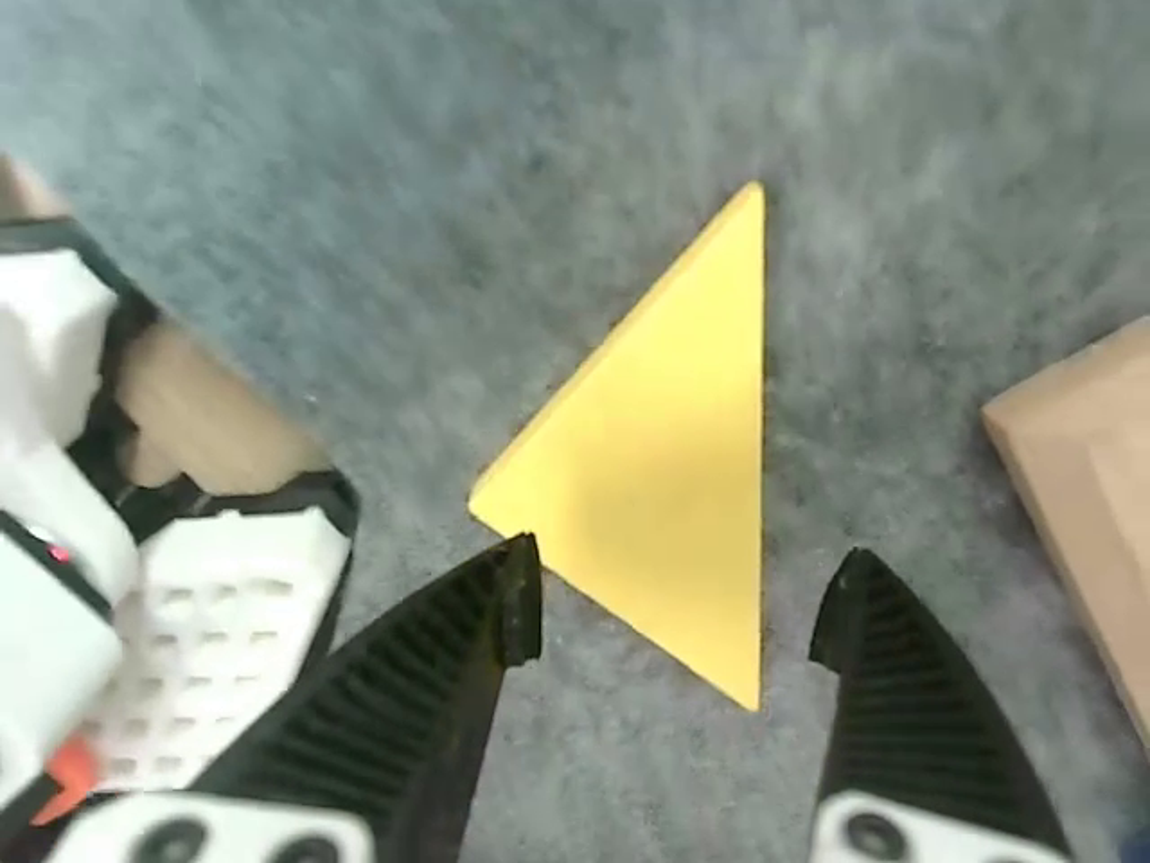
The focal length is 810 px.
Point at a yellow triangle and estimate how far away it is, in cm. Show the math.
Location: (633, 477)
Opposite edges: (513, 443), (761, 446)
Size in the image = √((761 - 513)² + (446 - 443)²) = 248 px
Actual size ≈ 4.4 cm
Depth = focal length · actual size / size in the image = 810 · 4.4 / 248 = 14.4 cm
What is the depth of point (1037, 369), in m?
0.14
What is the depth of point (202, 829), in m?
0.07
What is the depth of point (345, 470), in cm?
14.9
